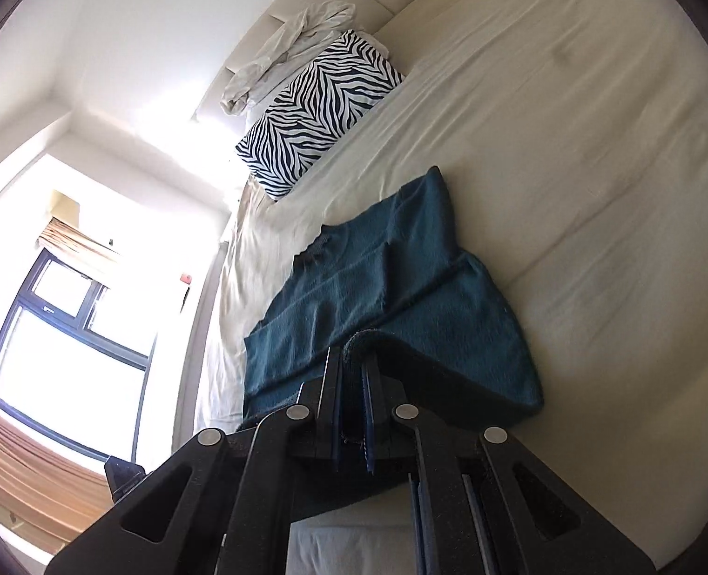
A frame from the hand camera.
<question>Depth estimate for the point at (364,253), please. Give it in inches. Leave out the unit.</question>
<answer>17.7</answer>
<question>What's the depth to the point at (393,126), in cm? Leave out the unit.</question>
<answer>57.0</answer>
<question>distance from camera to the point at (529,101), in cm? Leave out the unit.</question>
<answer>29.2</answer>
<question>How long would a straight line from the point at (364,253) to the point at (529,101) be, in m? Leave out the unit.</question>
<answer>0.359</answer>
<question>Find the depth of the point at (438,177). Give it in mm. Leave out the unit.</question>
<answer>377</answer>
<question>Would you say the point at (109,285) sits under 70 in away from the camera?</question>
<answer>no</answer>
